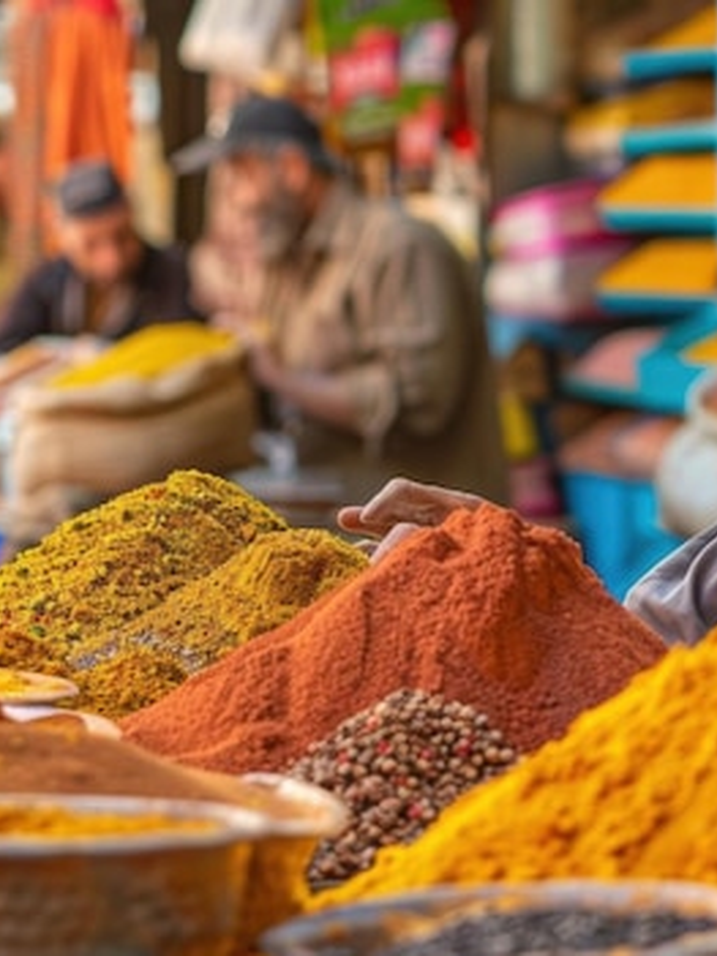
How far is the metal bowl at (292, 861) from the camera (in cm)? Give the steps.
Edges: (256, 773), (254, 951)
Actual size ≈ 9.2 cm
Size in the image = √((256 − 254)² + (951 − 773)²) = 178 px
Focal length ≈ 2620 px
Depth = focal length × actual size / size in the image = 2620 × 9.2 / 178 = 135.4 cm
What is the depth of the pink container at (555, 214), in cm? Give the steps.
Edges: (489, 237), (597, 209)
Actual size ≈ 29.4 cm
Size in the image = √((597 − 489)² + (237 − 209)²) = 112 px
Depth = focal length × actual size / size in the image = 2620 × 29.4 / 112 = 687.8 cm
